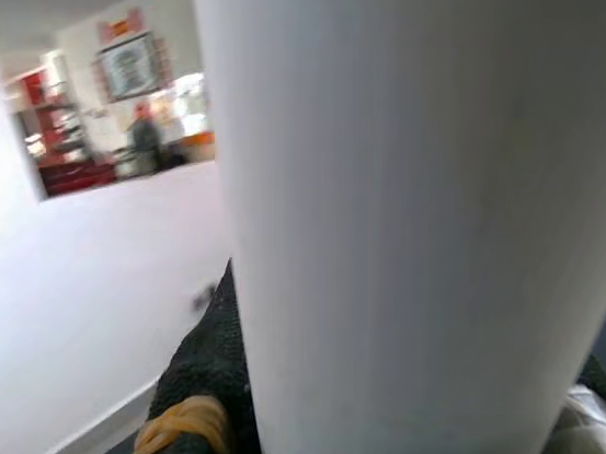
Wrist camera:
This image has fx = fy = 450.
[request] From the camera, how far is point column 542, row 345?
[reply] Close to 5.4cm.
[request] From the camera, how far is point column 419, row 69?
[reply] Close to 4.5cm.
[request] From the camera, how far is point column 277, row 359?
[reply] Close to 6.1cm.
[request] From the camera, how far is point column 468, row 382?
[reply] Close to 5.5cm.
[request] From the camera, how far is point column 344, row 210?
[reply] Close to 5.2cm.
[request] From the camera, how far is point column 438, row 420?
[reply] Close to 5.8cm.
